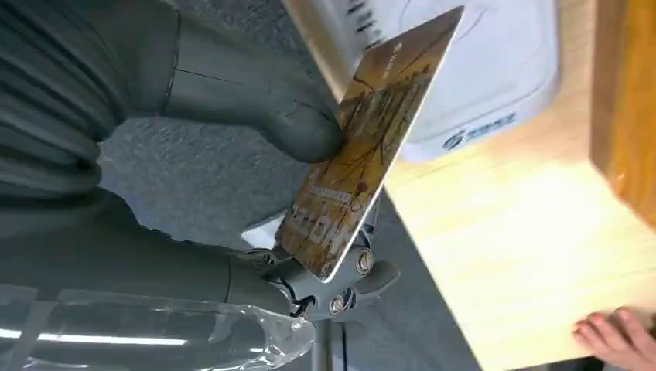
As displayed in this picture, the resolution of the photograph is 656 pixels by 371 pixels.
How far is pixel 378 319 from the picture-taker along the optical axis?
6.529 feet

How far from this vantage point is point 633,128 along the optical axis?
0.517ft

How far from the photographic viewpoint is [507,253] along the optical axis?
288 mm

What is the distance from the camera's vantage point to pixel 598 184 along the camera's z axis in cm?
23.7

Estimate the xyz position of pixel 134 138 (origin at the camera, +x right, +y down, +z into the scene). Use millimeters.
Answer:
(-628, -159, 1073)

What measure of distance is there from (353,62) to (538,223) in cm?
21.2

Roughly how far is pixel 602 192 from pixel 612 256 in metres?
0.10

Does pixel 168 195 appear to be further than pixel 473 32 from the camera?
Yes

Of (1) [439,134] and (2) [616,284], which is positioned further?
(2) [616,284]

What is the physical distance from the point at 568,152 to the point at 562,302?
21.9 centimetres

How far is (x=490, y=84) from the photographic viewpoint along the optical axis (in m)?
0.15

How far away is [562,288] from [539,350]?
160 mm

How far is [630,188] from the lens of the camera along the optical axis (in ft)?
0.59

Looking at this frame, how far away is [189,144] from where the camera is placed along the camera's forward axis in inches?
43.04

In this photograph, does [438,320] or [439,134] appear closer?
[439,134]

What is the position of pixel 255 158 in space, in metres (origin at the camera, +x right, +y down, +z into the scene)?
(-0.248, -0.101, 1.138)

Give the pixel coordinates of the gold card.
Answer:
(371, 139)

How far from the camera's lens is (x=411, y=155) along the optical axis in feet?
0.58
